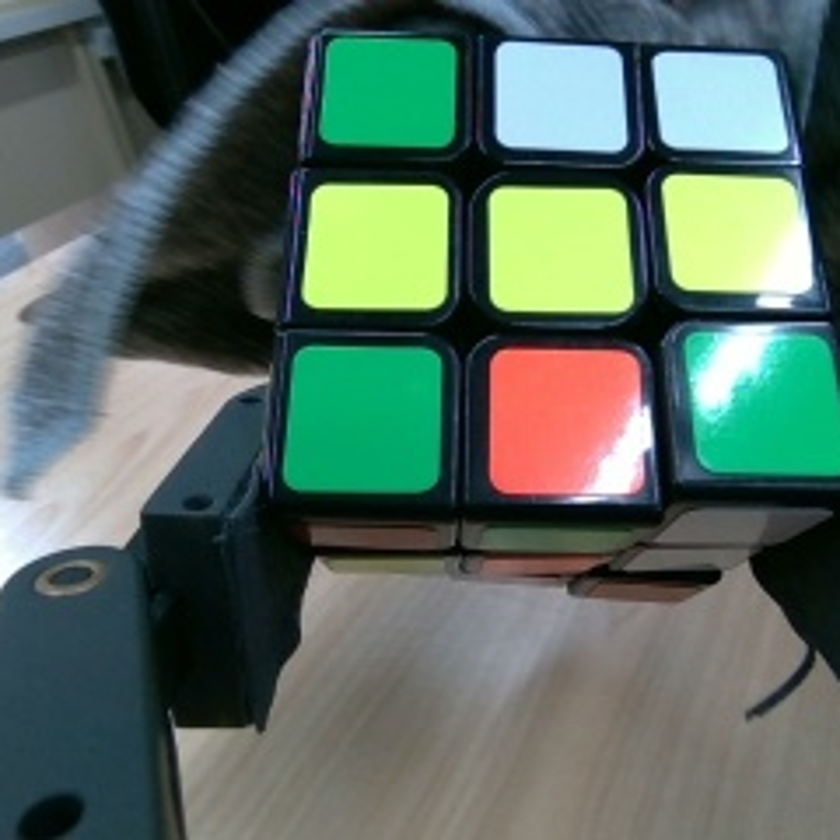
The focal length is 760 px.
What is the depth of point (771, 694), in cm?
19.9
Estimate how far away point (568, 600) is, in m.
0.23
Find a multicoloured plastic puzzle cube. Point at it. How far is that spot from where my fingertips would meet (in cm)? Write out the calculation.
Where the fingertips would meet: pixel (522, 433), depth ≈ 11.2 cm
Multicoloured plastic puzzle cube: pixel (561, 418), depth ≈ 7.8 cm
Forward = object depth - fingertip depth = 7.8 - 11.2 = -3.4 cm
Right of the fingertips ≈ 0.1 cm
Down from the fingertips ≈ -0.2 cm
Distance = sqrt(forward^2 + right^2 + down^2) = sqrt((-3.4)^2 + 0.1^2 + (-0.2)^2) = 3.4 cm
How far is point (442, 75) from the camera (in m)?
0.09
